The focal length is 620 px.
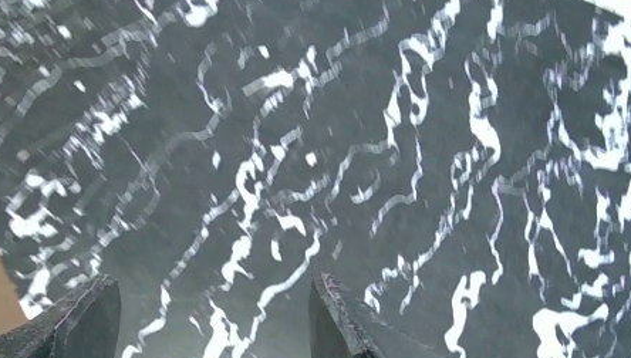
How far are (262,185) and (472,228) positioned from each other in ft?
0.428

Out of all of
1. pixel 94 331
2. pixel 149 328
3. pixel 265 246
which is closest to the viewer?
pixel 94 331

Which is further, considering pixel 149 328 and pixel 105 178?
pixel 105 178

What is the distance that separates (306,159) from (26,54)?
0.196 m

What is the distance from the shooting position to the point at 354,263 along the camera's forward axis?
0.358 meters

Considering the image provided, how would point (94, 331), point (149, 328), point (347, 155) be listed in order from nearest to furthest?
1. point (94, 331)
2. point (149, 328)
3. point (347, 155)

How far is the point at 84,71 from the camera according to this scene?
392mm

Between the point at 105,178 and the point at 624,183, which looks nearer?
the point at 105,178

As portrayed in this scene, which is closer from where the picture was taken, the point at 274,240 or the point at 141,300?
the point at 141,300

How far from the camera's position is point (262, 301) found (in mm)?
335

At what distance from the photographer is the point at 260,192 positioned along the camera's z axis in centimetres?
37.0

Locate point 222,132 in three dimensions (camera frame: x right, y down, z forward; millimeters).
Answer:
(-59, -29, 387)

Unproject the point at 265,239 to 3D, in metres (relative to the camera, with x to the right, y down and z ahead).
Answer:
(-0.030, 0.035, 0.355)

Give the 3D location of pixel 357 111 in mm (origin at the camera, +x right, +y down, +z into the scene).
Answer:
(26, -44, 416)

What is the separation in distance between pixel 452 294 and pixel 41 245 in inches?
9.21

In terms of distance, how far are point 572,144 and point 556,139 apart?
11 millimetres

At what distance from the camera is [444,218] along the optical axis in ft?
1.267

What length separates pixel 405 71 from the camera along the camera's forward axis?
44.3 centimetres

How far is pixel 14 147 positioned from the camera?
1.159 feet

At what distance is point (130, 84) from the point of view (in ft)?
1.291

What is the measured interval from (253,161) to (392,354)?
293 mm

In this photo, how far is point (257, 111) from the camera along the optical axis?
401 millimetres

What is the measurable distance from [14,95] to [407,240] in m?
0.259
